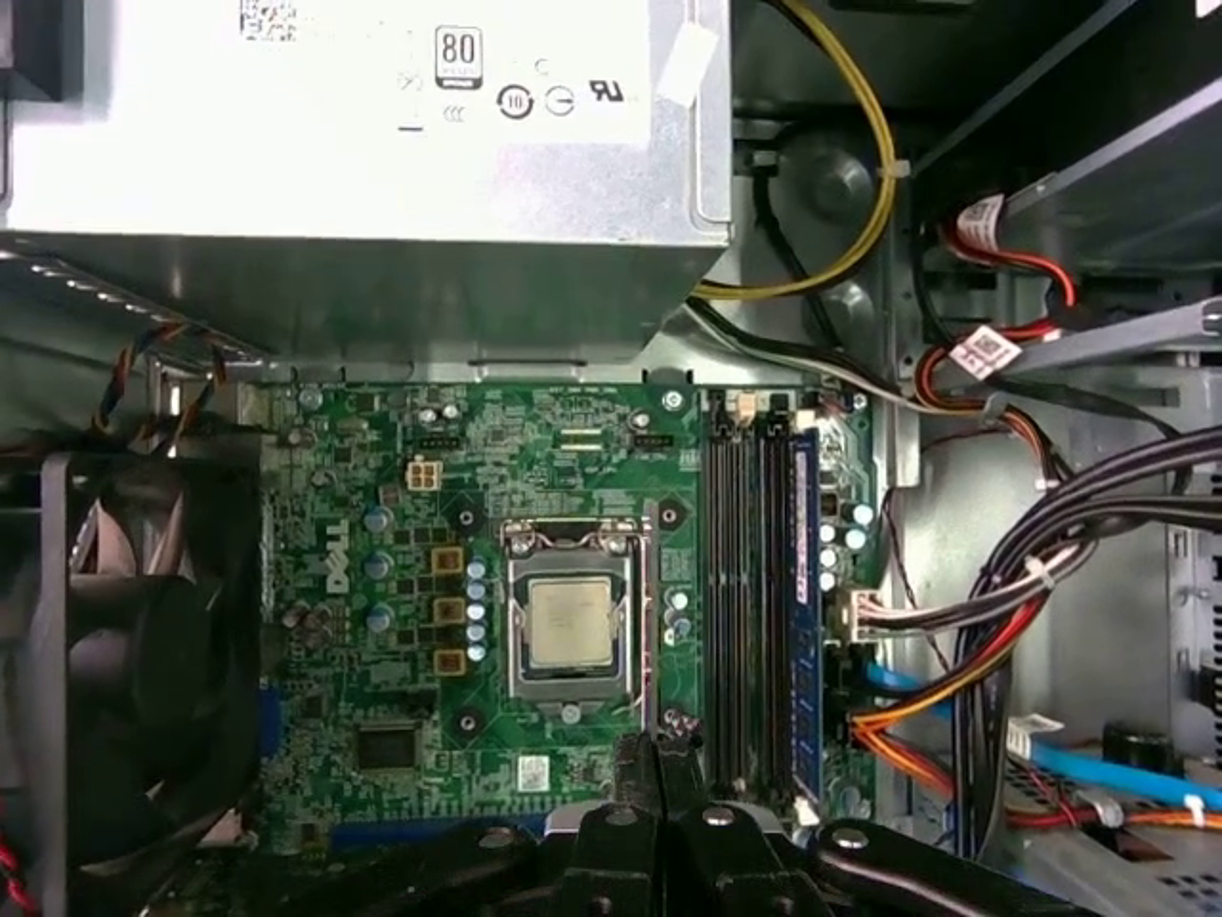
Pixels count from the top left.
Question: Quick one: in the image, is the processor socket at pixel (x=575, y=572) right of the black fan at pixel (x=138, y=686) or left of it?
Answer: right

Question: The processor socket at pixel (x=575, y=572) wider than 4.5 in?
Answer: No

Question: How does the black fan at pixel (x=138, y=686) compare with the processor socket at pixel (x=575, y=572) in distance from the camera? Answer farther or closer.
Answer: closer

